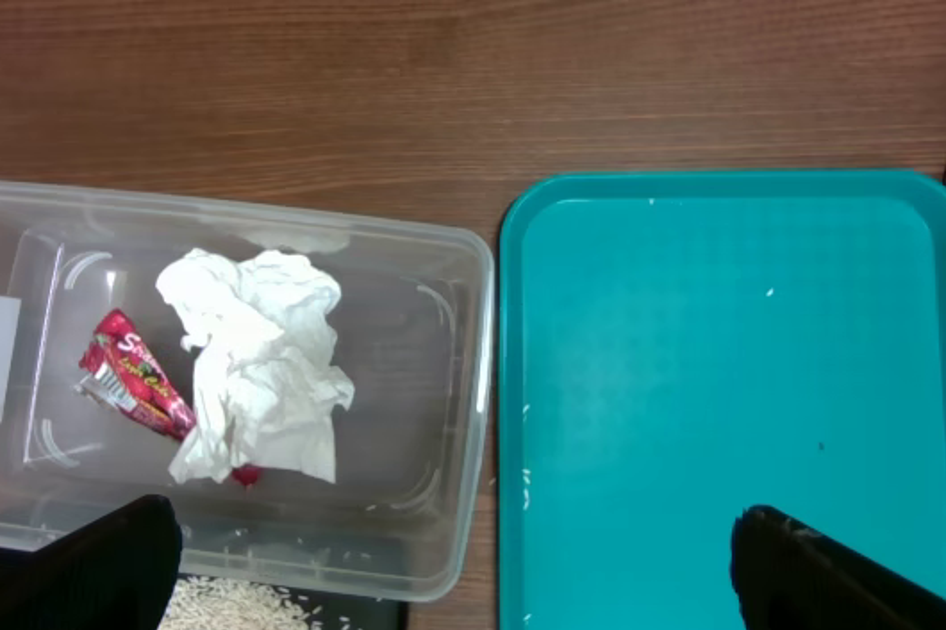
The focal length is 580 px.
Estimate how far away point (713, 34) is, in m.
0.406
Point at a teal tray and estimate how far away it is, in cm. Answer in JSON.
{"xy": [745, 368], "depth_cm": 38.0}
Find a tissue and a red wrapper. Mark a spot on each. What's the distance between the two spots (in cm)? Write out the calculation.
Tissue: pixel (252, 304), depth: about 35.1 cm
Red wrapper: pixel (125, 382), depth: about 35.3 cm
Offset in the image plane: about 9.3 cm
Depth offset = 35.3 - 35.1 = 0.2 cm
Straight-line distance = sqrt(offset in the image plane^2 + depth offset^2) = sqrt(9.3^2 + 0.2^2) = 9.3 cm
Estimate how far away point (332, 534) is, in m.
0.371
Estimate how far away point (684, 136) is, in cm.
40.0
